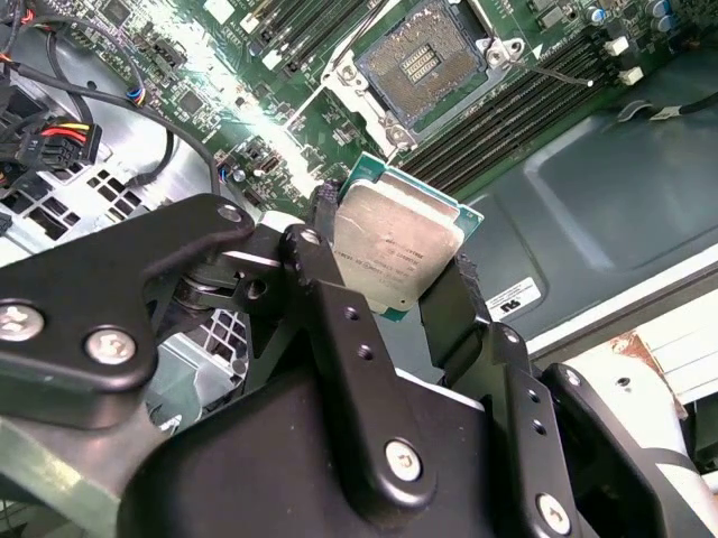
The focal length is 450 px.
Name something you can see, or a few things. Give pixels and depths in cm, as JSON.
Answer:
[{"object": "cpu", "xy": [395, 251], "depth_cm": 14.9}, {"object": "green board", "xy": [422, 62], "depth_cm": 25.6}]

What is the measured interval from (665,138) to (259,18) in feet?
0.725

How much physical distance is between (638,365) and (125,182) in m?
0.457

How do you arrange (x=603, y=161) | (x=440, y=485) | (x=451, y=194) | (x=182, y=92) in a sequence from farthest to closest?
(x=451, y=194)
(x=182, y=92)
(x=603, y=161)
(x=440, y=485)

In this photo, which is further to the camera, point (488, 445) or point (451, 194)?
point (451, 194)

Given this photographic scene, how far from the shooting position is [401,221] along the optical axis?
0.469ft

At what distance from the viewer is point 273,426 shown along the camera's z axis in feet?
0.219

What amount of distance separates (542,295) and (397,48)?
15.7cm

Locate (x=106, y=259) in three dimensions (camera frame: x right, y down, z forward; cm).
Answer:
(-4.3, -0.1, 7.6)

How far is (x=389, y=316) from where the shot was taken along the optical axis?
0.168m

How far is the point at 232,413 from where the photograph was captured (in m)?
0.067

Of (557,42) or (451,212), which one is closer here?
(451,212)

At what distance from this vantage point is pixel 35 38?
251 mm

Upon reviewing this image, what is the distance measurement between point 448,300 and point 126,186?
0.262 meters

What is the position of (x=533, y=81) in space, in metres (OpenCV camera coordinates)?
(0.104, -0.109, 0.261)

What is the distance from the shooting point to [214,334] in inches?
11.91

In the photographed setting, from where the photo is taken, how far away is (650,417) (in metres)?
0.367

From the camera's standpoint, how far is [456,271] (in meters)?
0.148
